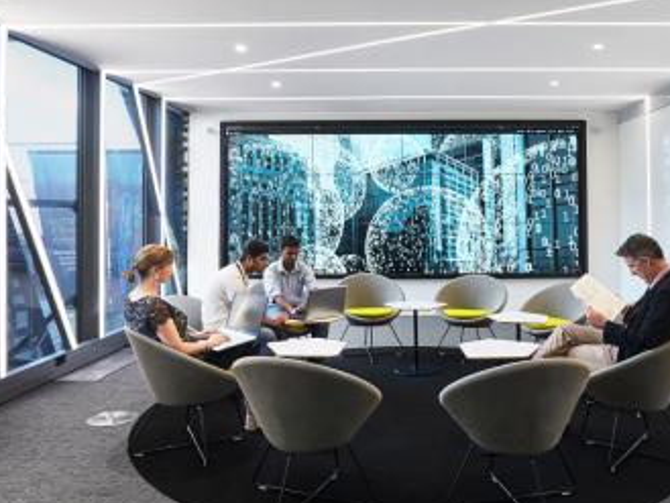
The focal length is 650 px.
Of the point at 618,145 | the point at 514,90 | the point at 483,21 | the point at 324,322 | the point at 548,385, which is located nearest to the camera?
the point at 548,385

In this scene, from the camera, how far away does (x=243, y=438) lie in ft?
14.3

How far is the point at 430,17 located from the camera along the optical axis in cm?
497

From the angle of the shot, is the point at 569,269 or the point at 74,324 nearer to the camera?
the point at 74,324

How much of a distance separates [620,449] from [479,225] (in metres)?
5.32

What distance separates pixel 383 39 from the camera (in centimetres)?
557

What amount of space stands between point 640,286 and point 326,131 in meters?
4.72

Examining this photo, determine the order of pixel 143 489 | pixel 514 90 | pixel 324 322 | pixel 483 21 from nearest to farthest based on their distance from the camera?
pixel 143 489
pixel 483 21
pixel 324 322
pixel 514 90

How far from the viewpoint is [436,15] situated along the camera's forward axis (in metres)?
4.92

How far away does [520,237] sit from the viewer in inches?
356

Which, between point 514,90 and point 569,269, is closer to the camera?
point 514,90

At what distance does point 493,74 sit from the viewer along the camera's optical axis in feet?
22.4

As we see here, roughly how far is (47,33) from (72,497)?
393 centimetres

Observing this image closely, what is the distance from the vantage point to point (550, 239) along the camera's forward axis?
904cm

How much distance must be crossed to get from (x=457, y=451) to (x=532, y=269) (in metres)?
5.55

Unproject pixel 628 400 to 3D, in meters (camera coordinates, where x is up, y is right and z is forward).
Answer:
(-0.83, 1.64, 3.54)

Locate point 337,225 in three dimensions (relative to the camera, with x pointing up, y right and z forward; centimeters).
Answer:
(37, 4, 923)

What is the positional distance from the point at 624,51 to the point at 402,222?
398cm

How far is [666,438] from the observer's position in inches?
164

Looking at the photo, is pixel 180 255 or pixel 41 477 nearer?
pixel 41 477

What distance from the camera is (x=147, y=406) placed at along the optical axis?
5164mm

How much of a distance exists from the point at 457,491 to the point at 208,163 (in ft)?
22.6

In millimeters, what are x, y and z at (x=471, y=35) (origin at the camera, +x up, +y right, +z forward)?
(1816, 1154, 5424)
